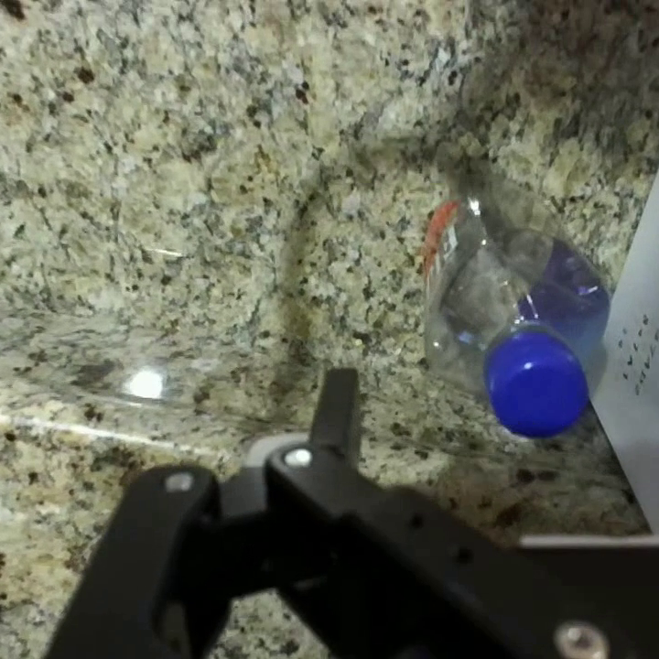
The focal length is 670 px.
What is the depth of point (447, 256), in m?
0.27
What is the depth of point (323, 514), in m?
0.10
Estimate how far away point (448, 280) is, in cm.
25.6
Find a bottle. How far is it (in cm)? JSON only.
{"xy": [519, 296], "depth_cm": 23.2}
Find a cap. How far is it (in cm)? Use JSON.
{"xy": [535, 381], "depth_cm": 20.5}
